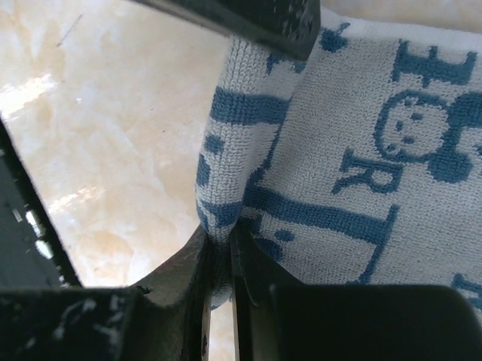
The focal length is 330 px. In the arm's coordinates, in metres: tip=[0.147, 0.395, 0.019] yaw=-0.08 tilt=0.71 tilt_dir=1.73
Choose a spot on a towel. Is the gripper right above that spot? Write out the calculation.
Towel: at (375, 154)
Where the gripper would land: (224, 227)
Offset right in the picture ≈ 0.060 m
Offset up in the picture ≈ 0.036 m
Picture right, in the arm's axes = (cos(yaw), sin(yaw)) = (cos(-0.08), sin(-0.08)) = (0.997, -0.080)
Picture up, in the arm's axes = (-sin(yaw), cos(yaw)) = (0.080, 0.997)
Move = offset right * picture right + offset up * picture up = 0.060 * (0.997, -0.080) + 0.036 * (0.080, 0.997) = (0.063, 0.031) m
New position = tip + move = (0.147, 0.395) + (0.063, 0.031) = (0.210, 0.426) m
Distance to move = sqrt(0.063^2 + 0.031^2) = 0.070 m
Lined up (within 0.02 m)? 0.070 >= 0.02, so no
